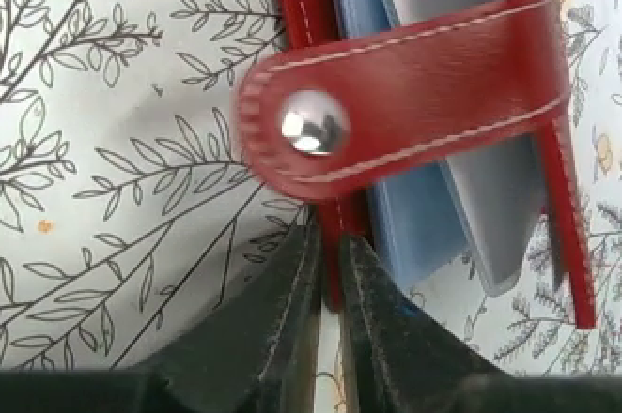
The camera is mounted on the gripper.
**The card holder @ (410,96) sideways from the fingers: how far (millimetres)?**
Right: 13 millimeters

